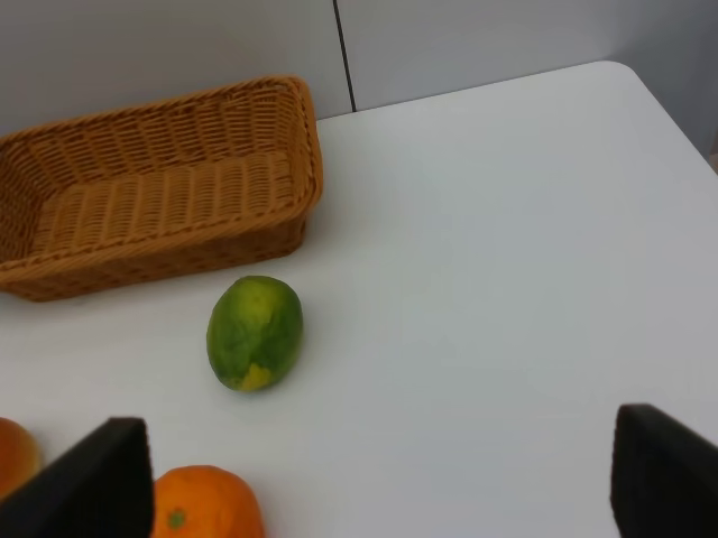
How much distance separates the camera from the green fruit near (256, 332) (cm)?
About 43.6 cm.
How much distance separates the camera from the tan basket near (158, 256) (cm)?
About 52.1 cm.
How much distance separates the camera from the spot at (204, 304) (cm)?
About 53.5 cm.
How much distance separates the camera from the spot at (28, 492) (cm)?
About 9.2 cm.
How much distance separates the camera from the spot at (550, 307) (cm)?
About 48.1 cm.
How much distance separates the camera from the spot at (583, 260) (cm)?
About 50.6 cm.
